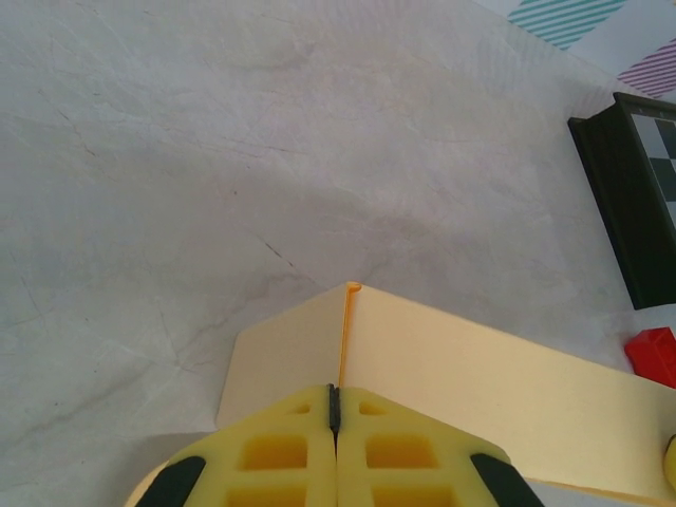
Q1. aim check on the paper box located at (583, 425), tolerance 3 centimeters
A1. no

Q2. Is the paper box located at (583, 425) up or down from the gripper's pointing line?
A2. down

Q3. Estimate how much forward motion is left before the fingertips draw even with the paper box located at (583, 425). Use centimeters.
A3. ~2.1 centimeters

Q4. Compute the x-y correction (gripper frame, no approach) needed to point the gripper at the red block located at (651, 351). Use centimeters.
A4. right by 23.6 centimeters, down by 12.5 centimeters

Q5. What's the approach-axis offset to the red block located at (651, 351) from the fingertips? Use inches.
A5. ~6.8 inches

